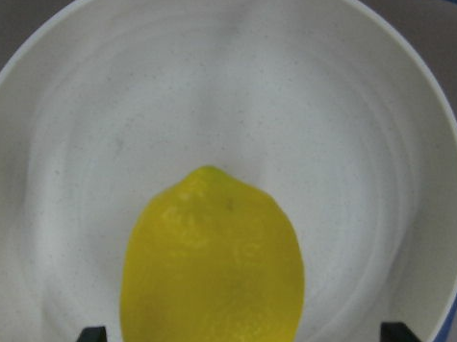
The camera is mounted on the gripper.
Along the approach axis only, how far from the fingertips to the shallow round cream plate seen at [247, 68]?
~3.5 centimetres

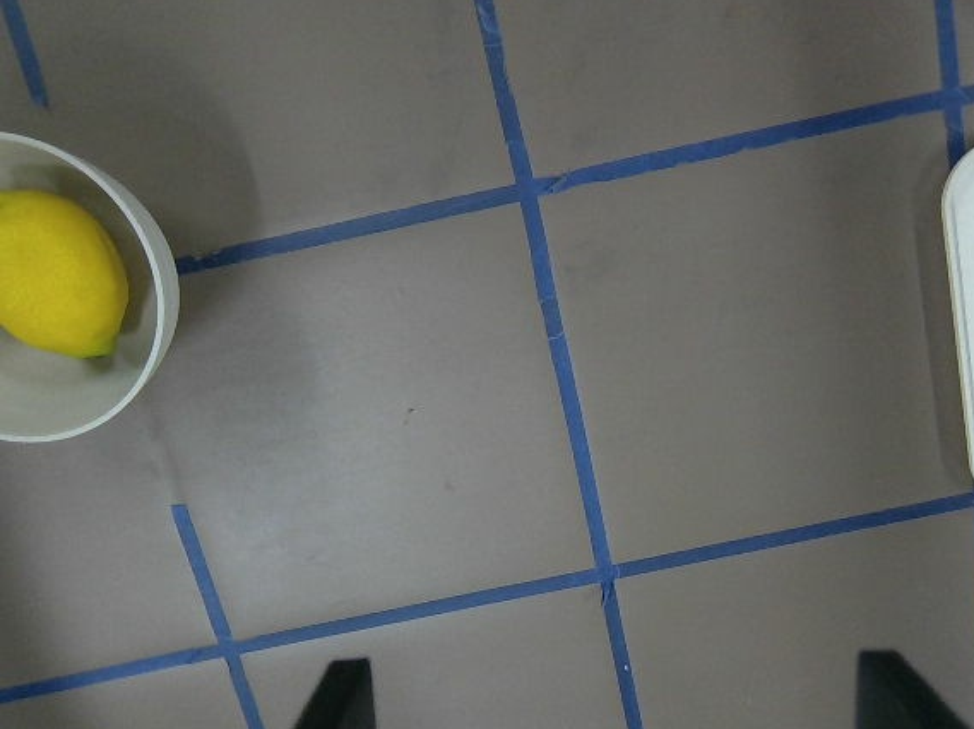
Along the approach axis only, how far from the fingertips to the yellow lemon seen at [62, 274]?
~24.6 centimetres

